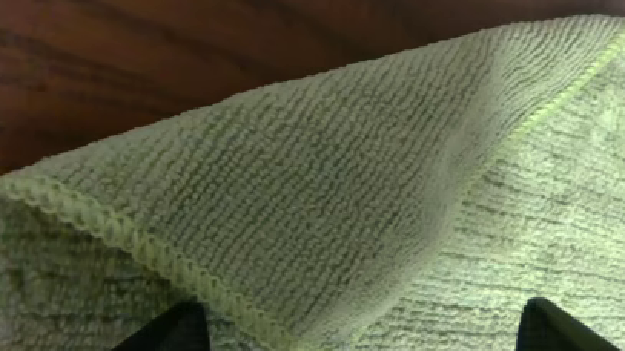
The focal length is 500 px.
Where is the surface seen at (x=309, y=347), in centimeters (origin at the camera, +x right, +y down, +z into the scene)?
(0.0, 3.7, 11.0)

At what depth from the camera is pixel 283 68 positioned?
114 millimetres

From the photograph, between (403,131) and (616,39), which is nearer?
(403,131)

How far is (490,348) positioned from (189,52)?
0.392ft

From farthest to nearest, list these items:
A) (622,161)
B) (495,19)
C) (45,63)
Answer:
1. (622,161)
2. (495,19)
3. (45,63)

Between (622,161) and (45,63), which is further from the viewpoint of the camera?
(622,161)

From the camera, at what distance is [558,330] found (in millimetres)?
76

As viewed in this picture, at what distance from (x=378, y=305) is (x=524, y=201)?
0.06 m

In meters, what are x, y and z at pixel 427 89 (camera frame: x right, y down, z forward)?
(0.028, -0.021, 0.116)

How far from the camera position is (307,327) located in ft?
0.35

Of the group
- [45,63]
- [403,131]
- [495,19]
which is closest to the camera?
[45,63]

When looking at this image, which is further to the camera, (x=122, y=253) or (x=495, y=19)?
(x=495, y=19)

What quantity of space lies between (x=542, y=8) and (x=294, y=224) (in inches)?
4.38

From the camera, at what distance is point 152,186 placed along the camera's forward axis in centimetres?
9.1

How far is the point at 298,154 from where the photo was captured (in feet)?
0.34

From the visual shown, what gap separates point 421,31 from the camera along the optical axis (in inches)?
5.14

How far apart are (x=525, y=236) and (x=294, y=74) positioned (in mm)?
91

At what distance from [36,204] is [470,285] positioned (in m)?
0.11

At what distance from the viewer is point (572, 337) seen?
0.07 m

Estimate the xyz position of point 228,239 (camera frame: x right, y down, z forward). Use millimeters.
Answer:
(-16, 12, 98)

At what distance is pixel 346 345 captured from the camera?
0.390ft

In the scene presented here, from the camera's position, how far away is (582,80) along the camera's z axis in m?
0.15

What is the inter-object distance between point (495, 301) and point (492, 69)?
2.80 inches
